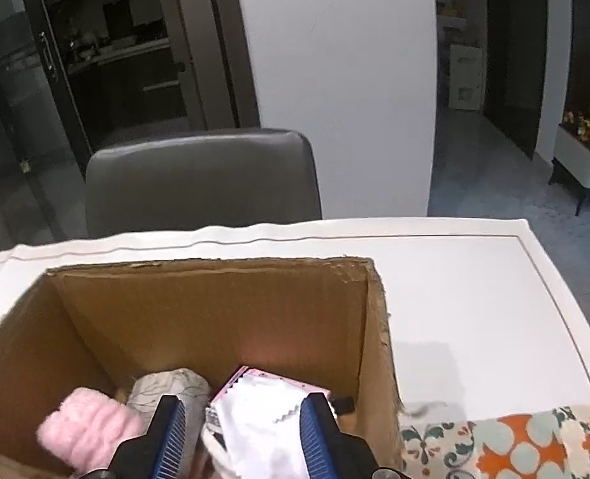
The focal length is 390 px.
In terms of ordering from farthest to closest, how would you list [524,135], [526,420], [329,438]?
[524,135], [526,420], [329,438]

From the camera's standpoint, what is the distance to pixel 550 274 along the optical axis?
1.344ft

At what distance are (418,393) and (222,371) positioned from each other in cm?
16.7

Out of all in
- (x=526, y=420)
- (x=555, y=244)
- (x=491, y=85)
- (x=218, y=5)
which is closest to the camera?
(x=526, y=420)

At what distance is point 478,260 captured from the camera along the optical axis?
0.440m

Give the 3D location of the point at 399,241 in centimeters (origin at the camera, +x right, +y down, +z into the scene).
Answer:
(12.9, 0.0, 47.7)

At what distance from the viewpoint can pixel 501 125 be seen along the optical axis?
8.989 ft

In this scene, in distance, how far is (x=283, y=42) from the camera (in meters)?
1.100

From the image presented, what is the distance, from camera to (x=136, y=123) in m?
3.153

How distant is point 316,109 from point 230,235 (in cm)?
84.8

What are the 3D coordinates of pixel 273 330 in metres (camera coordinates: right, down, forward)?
(-0.014, 0.059, 0.252)

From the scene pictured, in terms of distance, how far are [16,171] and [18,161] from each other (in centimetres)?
7.0

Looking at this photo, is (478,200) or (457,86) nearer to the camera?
(478,200)

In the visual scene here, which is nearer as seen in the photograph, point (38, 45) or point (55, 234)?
point (38, 45)

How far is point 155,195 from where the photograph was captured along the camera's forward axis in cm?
55.1

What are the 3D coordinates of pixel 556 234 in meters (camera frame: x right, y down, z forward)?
(1.308, -0.080, 1.649)

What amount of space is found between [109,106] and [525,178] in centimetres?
324.4

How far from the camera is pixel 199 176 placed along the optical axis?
1.773 ft

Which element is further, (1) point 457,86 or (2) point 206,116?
(1) point 457,86

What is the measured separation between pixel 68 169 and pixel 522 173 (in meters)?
2.492

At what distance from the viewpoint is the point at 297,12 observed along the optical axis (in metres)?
1.038

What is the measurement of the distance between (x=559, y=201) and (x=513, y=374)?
2.105m

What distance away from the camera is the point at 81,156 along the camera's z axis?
55.34 inches
